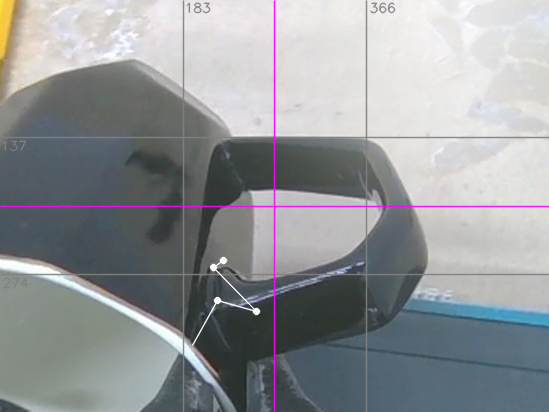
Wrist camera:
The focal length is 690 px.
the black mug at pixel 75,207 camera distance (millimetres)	118
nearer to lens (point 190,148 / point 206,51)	point 190,148
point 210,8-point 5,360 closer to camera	point 5,360
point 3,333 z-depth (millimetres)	147
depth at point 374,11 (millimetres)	321
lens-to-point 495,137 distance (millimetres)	304
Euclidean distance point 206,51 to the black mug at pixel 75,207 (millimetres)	223
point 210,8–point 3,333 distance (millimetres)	222
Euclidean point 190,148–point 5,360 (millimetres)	63
